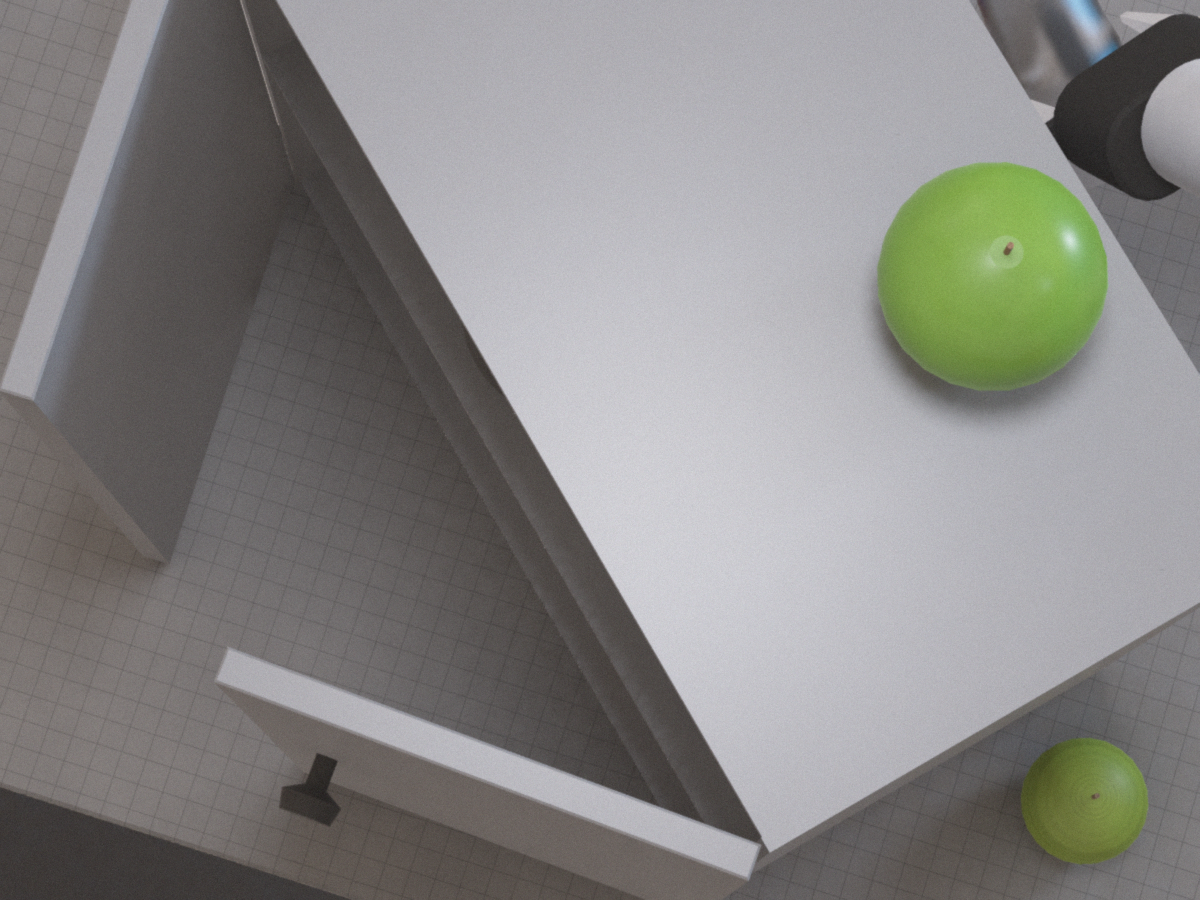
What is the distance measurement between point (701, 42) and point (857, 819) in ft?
1.754

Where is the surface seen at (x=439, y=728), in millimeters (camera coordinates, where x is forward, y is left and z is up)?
(1211, 59, -103)

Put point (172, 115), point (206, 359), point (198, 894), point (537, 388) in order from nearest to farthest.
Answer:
point (537, 388) < point (172, 115) < point (206, 359) < point (198, 894)

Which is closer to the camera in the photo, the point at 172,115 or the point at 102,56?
the point at 172,115

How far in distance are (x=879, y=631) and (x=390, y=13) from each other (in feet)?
0.988

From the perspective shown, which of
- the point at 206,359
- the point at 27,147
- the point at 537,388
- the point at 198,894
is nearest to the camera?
the point at 537,388

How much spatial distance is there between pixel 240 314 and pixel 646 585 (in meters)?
0.496

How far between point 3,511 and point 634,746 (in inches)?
13.57

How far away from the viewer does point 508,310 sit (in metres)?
1.238

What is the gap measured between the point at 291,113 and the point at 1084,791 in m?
0.509

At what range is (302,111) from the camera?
148.0 centimetres

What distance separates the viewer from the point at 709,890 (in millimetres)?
1358

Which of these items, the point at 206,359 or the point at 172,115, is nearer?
the point at 172,115

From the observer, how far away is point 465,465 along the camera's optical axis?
1.679 metres

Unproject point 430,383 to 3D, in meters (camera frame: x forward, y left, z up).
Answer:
(1.686, 0.087, 0.034)

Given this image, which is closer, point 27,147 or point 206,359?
point 206,359

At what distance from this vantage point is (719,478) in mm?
1229

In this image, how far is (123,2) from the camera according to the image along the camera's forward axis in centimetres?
172.5

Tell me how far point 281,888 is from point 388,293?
86.8 centimetres

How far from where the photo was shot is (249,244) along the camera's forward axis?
1623 millimetres

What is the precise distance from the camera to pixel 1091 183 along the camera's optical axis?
160.5 cm

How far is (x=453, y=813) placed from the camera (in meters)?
1.510

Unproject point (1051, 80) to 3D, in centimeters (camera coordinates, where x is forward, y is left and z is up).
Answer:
(158.2, -21.8, 17.8)
